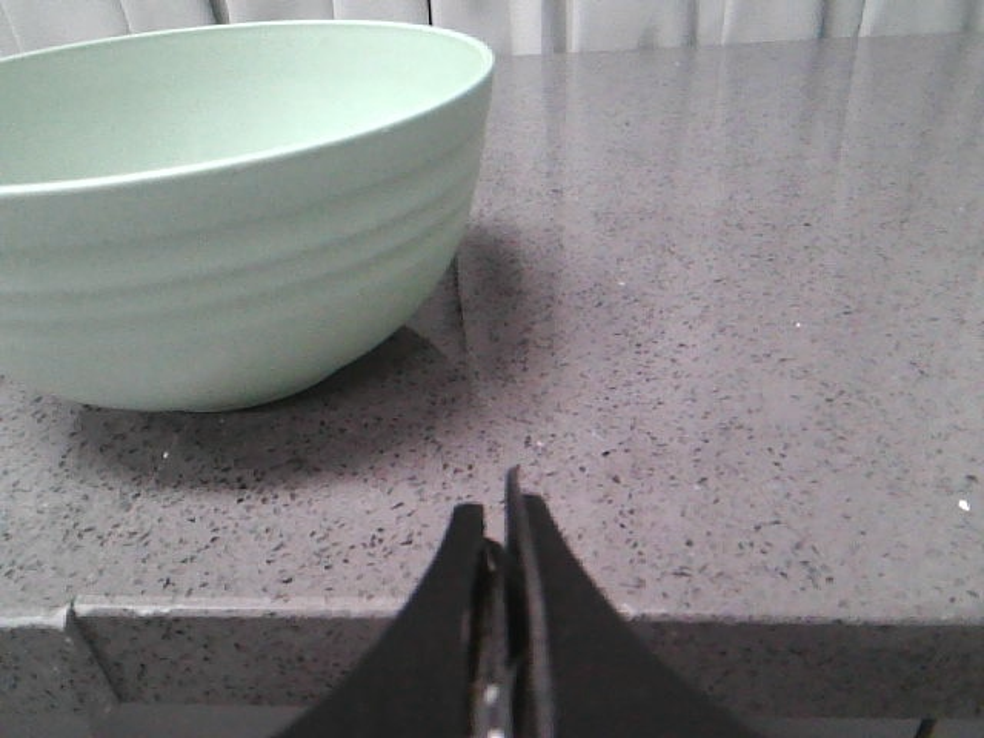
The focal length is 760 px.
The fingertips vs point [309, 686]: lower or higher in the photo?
higher
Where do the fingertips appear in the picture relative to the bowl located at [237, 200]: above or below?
below
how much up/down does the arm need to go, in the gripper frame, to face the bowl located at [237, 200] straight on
up 4.3 cm
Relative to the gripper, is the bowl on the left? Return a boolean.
true
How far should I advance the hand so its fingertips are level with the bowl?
6.9 cm
